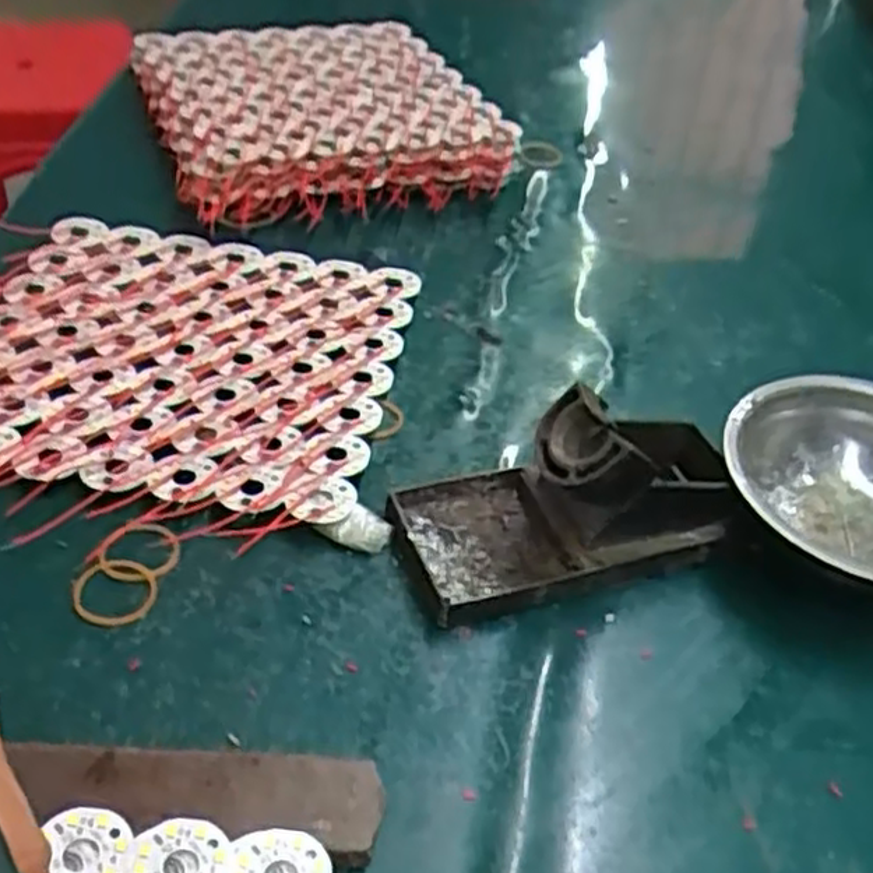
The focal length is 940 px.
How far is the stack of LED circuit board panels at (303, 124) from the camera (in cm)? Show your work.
Endpoints: (159, 142), (519, 127)
Actual size ≈ 24.7 cm
Apparent size = √((519 - 159)² + (142 - 127)²) = 360 px
Depth = focal length × actual size / apparent size = 940 × 24.7 / 360 = 64.5 cm
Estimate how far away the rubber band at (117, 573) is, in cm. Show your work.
Endpoints: (69, 593), (158, 593)
Actual size ≈ 3.6 cm
Apparent size = 158 - 69 = 89 px
Depth = focal length × actual size / apparent size = 940 × 3.6 / 89 = 38.0 cm
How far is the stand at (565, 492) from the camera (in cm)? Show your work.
Endpoints: (394, 543), (720, 453)
Actual size ≈ 14.4 cm
Apparent size = √((720 - 394)² + (543 - 453)²) = 338 px
Depth = focal length × actual size / apparent size = 940 × 14.4 / 338 = 40.0 cm
